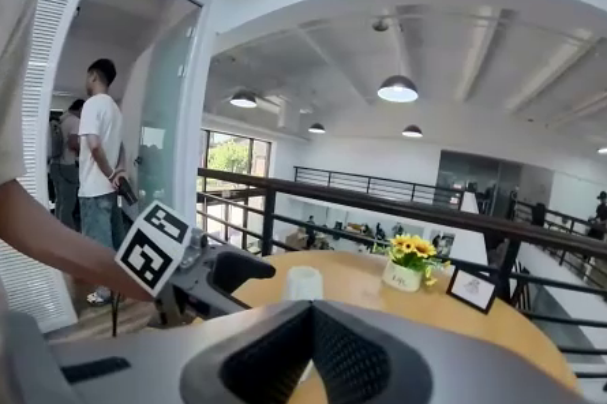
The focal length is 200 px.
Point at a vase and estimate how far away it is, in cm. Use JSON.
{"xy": [304, 283], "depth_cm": 24.8}
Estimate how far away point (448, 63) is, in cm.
309.1
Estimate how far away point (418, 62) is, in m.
3.290
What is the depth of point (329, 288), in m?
0.569
